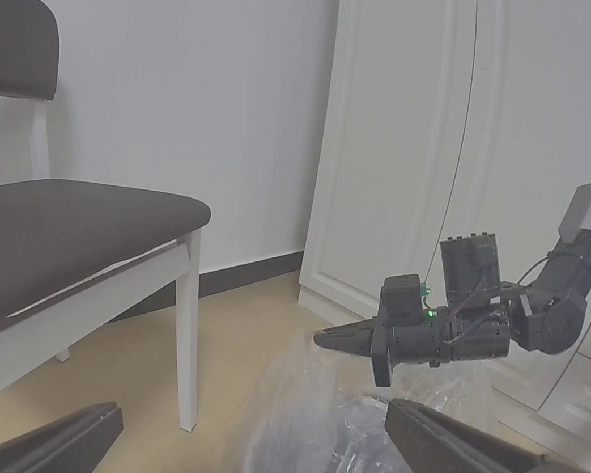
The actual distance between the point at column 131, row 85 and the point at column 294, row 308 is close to 84.2cm.
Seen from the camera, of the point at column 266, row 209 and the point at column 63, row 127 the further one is the point at column 266, row 209.
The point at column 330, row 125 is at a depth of 85.7cm.
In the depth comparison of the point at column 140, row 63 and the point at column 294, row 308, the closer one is the point at column 140, row 63.
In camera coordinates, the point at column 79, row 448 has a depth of 5.3cm.
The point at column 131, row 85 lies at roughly 60.6cm from the camera.
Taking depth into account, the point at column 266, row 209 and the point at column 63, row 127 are 70.7cm apart.
